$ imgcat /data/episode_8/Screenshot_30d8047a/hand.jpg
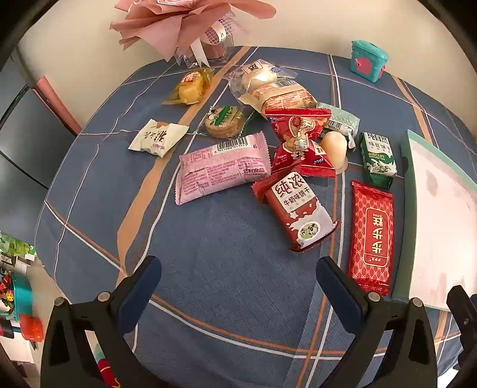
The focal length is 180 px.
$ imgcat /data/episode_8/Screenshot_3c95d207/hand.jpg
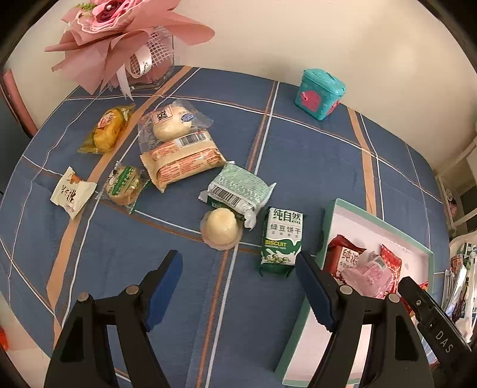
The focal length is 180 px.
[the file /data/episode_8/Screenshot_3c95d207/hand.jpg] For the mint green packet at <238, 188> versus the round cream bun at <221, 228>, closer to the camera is the round cream bun.
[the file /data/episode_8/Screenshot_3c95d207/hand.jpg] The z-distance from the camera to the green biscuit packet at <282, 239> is 19 centimetres.
